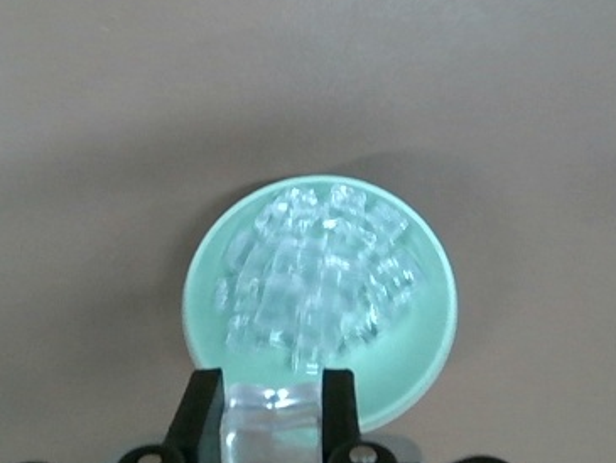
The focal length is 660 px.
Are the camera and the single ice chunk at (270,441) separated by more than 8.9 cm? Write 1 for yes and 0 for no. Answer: 1
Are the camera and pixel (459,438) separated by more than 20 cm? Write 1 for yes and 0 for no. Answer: 1
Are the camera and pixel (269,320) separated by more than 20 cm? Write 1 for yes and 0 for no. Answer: 1
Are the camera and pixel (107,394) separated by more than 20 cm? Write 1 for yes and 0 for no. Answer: 1
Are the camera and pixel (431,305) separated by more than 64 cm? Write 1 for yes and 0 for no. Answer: 0
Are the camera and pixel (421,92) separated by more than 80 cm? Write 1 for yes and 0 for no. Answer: 0
